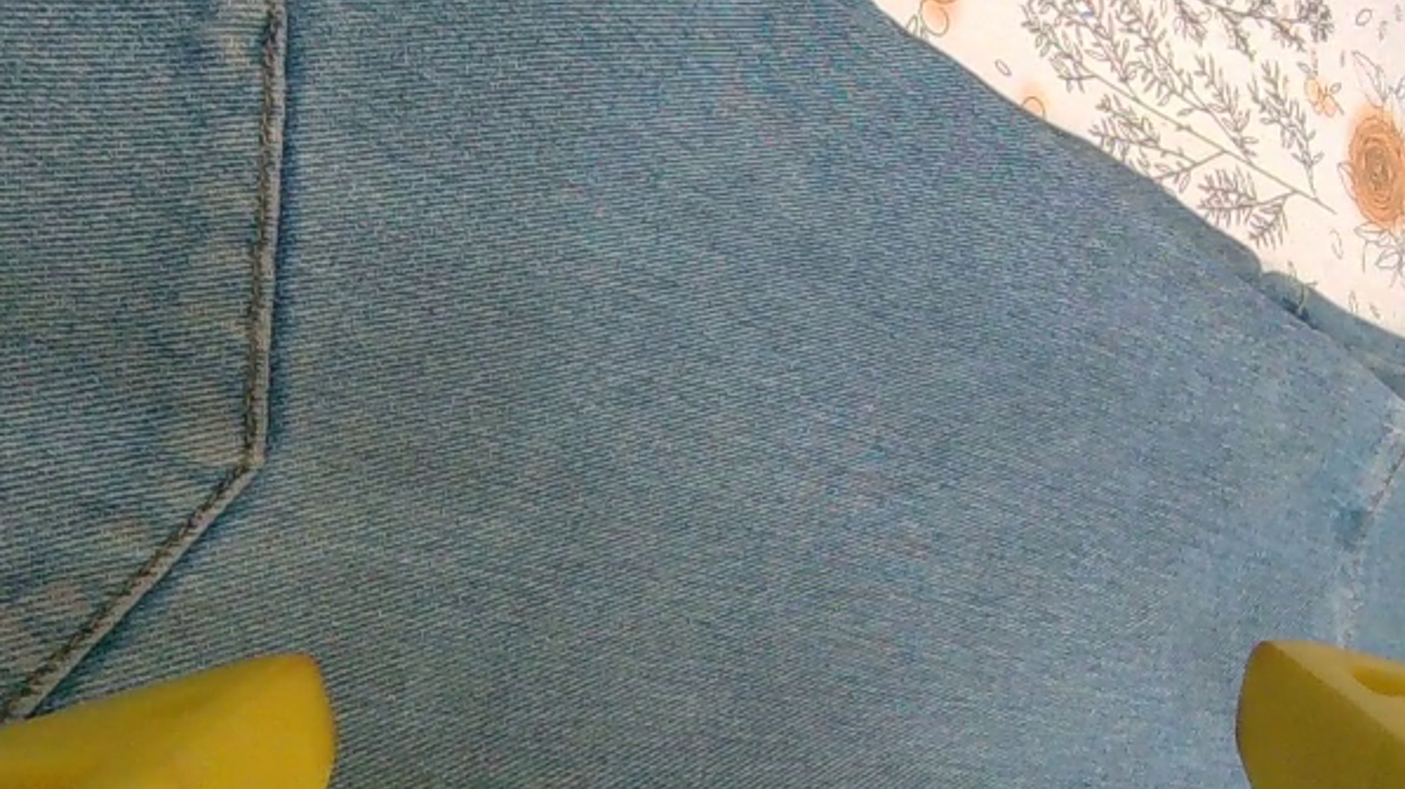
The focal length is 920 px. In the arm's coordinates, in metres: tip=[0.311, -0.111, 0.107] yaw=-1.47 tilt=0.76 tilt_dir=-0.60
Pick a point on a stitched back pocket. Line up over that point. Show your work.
Stitched back pocket: pixel (142, 264)
Where the gripper would land: (554, 601)
Offset right in the picture ≈ -0.061 m
Offset up in the picture ≈ 0.052 m
Picture right, in the arm's axes = (cos(yaw), sin(yaw)) = (cos(-1.47), sin(-1.47)) = (0.101, -0.995)
Picture up, in the arm's axes = (-sin(yaw), cos(yaw)) = (0.995, 0.101)
Move = offset right * picture right + offset up * picture up = -0.061 * (0.101, -0.995) + 0.052 * (0.995, 0.101) = (0.046, 0.066) m
Goal = tip + move = (0.311, -0.111) + (0.046, 0.066) = (0.357, -0.045) m
Length of the move = sqrt(0.046^2 + 0.066^2) = 0.080 m
Lined up before the move (within 0.02 m)? 0.080 >= 0.02, so no
